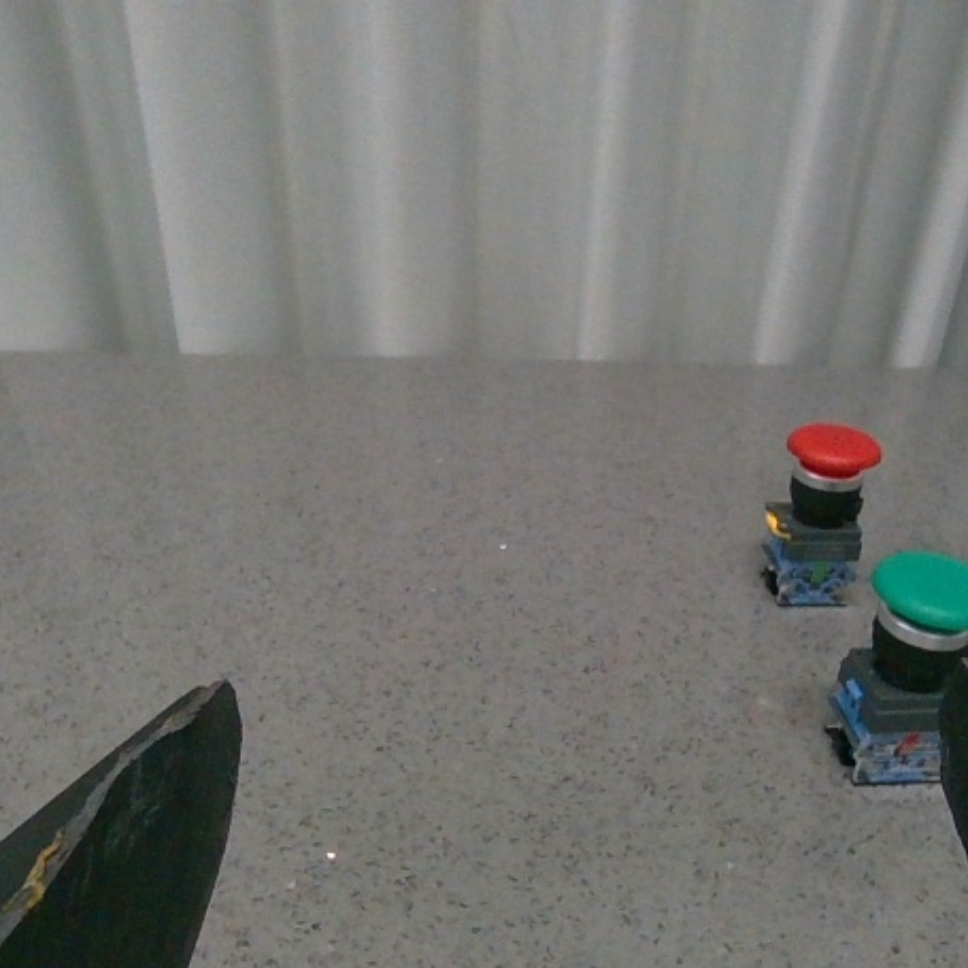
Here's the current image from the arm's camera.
Would moving the gripper 20 inches in its pointing direction leave it still before the red-capped button near [822, 513]? Yes or no? No.
Looking at the gripper, is the green-capped button near [913, 666] off to its left or its right? Tell me briefly. Right for the green-capped button near [913, 666].
How far forward until the jaws are level with the green-capped button near [913, 666]? Answer in a sentence. It's 5.4 inches.
How far laterally do the gripper fingers have to travel to be aligned with the red-capped button near [822, 513]? Tell me briefly. Close to 5.2 inches to the right.
